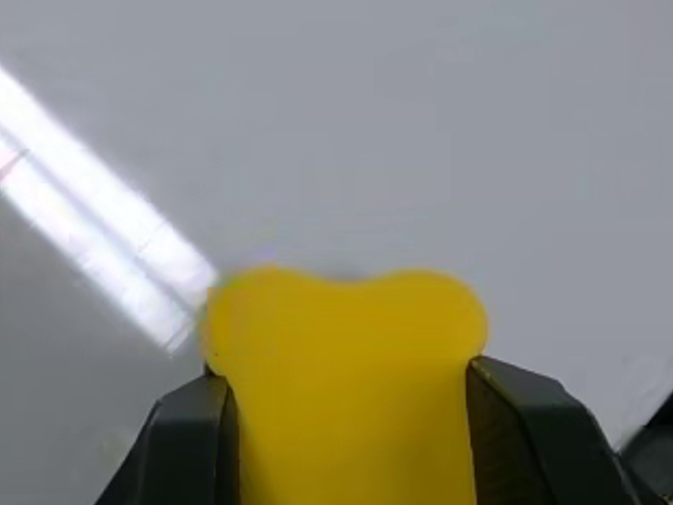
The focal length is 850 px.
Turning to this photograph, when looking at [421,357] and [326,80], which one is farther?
[326,80]

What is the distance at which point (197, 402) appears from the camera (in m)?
0.086

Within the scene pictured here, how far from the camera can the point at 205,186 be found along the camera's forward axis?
132 mm

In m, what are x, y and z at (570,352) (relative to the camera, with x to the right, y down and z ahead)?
(0.033, 0.015, 0.124)

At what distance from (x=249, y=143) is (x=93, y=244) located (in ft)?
0.094

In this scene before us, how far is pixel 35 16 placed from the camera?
0.450 feet

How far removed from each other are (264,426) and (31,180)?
0.061m

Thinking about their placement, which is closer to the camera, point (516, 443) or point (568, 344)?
point (516, 443)

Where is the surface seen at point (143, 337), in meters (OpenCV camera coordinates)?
(-0.029, 0.013, 0.124)

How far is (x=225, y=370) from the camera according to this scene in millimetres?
96

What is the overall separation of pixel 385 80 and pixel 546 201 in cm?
3.2

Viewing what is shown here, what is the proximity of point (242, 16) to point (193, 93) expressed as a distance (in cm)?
1.6

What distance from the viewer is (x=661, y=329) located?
125 mm

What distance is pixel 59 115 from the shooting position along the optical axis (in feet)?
0.436

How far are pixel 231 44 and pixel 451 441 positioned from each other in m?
0.075

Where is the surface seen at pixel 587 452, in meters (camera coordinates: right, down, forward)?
(0.022, 0.017, 0.074)

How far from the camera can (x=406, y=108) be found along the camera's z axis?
138 millimetres

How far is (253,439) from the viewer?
0.093 m

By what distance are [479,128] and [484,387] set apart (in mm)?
56

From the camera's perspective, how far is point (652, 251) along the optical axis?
129 mm
